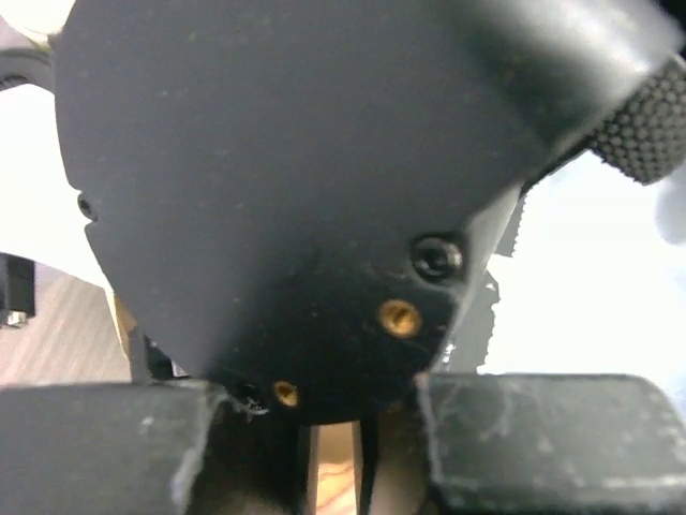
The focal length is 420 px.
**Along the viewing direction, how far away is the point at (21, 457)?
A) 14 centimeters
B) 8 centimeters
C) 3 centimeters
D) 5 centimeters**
C) 3 centimeters

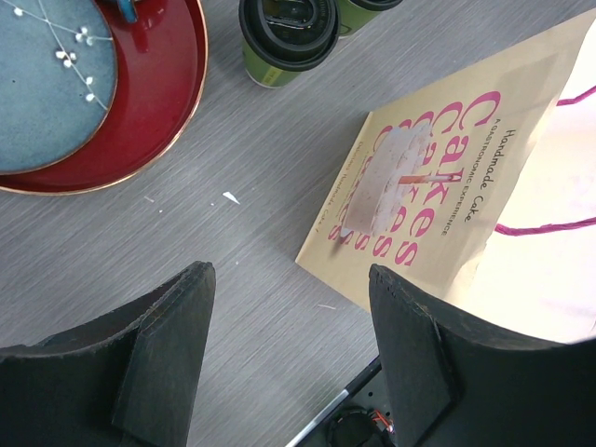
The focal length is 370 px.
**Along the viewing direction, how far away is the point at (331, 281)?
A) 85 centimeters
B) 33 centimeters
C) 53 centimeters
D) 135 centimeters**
B) 33 centimeters

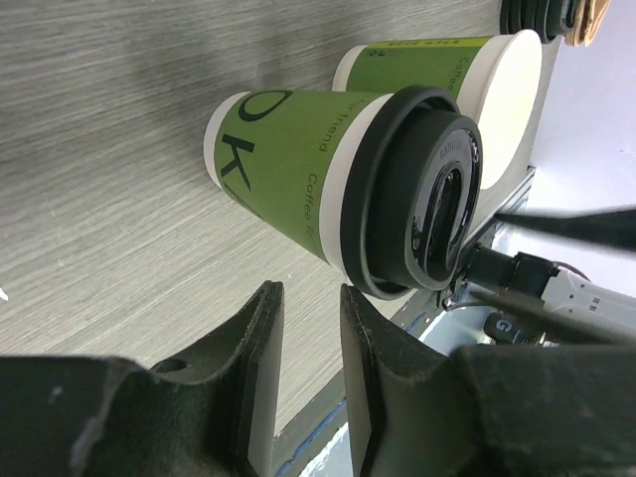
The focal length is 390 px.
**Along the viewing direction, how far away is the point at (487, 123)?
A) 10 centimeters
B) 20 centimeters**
B) 20 centimeters

